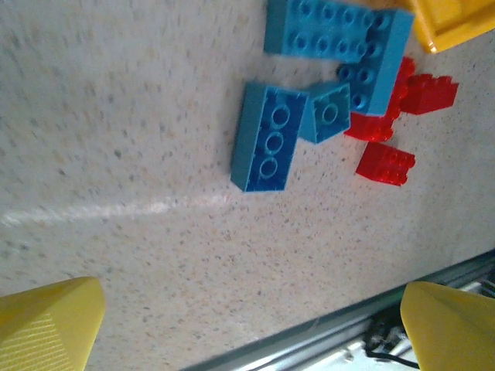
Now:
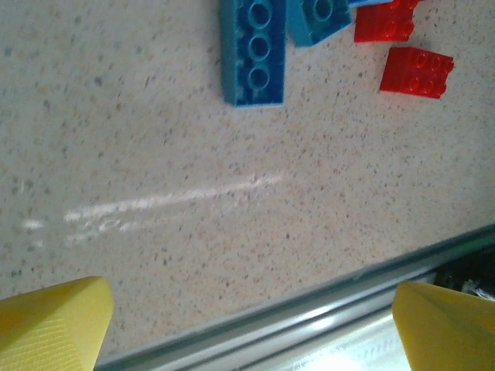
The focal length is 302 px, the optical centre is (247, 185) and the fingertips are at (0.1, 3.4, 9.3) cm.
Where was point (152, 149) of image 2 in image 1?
[155, 217]
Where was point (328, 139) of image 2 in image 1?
[308, 211]
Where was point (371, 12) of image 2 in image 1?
[362, 119]
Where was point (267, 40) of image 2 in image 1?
[282, 138]
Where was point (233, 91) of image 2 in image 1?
[245, 177]
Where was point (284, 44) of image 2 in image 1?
[295, 142]
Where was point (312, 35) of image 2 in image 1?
[317, 135]
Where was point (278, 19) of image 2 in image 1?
[294, 122]
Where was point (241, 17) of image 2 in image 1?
[264, 118]
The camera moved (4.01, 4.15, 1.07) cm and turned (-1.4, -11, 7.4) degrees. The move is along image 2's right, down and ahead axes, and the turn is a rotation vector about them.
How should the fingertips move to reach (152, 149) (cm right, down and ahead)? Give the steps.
Match in image 1: (155, 217)
Lens distortion: small
Without the rotation = (155, 217) rotated by (1.4, 11, -7.4) degrees = (220, 216)
Disparity in x = 220 − 152 = 68 px
Pixels from centre = 220 − 247 = -27 px
Depth = (focal length × move right − pixels from centre × move ahead) / disparity = (302 × 4.01 − (-27) × 1.07) / 68 = (1211.02 − (-28.89)) / 68 = 1239.91 / 68 = 18.2 cm
Right of the camera = (x − centre x) × depth / focal length = (152 − 247) × 18.2 / 302 = -5.7 cm
Down from the camera = (y − centre y) × depth / focal length = (149 − 185) × 18.2 / 302 = -2.2 cm
Offset = (right, down, depth) − fingertips = (-5.7, -2.2, 18.2) − (0.1, 3.4, 9.3) = (-5.8, -5.6, 8.9) cm
Would closing now pinch that exact spot? no
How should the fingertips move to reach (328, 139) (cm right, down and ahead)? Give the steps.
Match in image 1: (308, 211)
Lens distortion: small
Without the rotation = (308, 211) rotated by (1.4, 11, -7.4) degrees = (374, 192)
Disparity in y = 192 − 139 = 53 px
Pixels from centre = 192 − 185 = 7 px
Depth = (focal length × move down − pixels from centre × move ahead) / disparity = (302 × 4.15 − 7 × 1.07) / 53 = (1253.3 − 7.49) / 53 = 1245.81 / 53 = 23.5 cm
Right of the camera = (x − centre x) × depth / focal length = (328 − 247) × 23.5 / 302 = 6.3 cm
Down from the camera = (y − centre y) × depth / focal length = (139 − 185) × 23.5 / 302 = -3.6 cm
Offset = (right, down, depth) − fingertips = (6.3, -3.6, 23.5) − (0.1, 3.4, 9.3) = (6.2, -7.0, 14.2) cm
Would closing now pinch that exact spot? no
